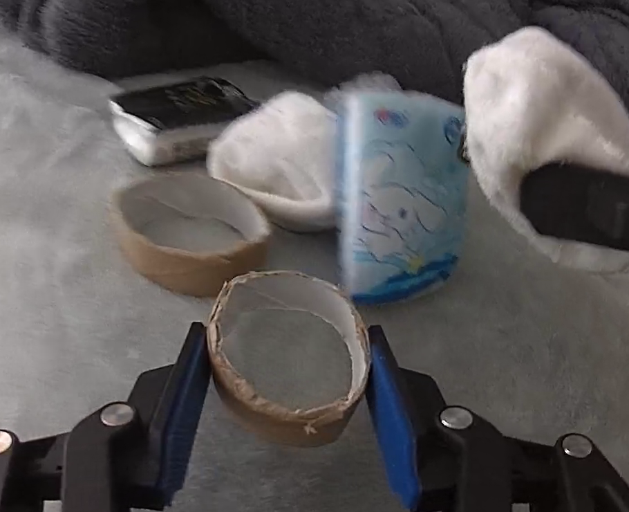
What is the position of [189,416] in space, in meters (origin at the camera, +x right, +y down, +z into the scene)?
(-0.027, 0.036, 0.087)

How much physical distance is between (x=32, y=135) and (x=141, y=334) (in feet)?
0.442

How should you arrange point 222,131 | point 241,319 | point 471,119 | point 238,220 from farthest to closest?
point 222,131 > point 238,220 > point 241,319 > point 471,119

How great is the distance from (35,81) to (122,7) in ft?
0.245

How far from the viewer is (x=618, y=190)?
7.5cm

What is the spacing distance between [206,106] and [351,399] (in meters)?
0.158

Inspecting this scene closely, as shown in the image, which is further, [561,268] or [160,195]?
[561,268]

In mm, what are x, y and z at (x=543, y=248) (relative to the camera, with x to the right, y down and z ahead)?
(60, -1, 99)

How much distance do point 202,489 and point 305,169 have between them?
0.110 meters

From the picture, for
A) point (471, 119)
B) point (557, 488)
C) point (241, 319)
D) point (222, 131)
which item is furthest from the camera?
point (222, 131)

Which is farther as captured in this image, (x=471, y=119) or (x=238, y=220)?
(x=238, y=220)

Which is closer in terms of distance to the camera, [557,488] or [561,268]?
[557,488]

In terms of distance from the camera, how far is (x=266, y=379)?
0.128 m

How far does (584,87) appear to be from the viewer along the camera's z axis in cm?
8.7

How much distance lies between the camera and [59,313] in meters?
0.126

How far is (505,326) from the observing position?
16.9 centimetres

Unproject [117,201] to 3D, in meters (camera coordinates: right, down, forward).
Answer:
(-0.070, -0.019, 0.138)

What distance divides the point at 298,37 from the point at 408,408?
22.8cm

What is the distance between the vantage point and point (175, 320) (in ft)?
0.444

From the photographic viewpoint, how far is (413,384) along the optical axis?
3.68 inches

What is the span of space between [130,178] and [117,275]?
54 mm

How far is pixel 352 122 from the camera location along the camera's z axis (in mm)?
133

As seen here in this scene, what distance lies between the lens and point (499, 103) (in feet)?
0.280
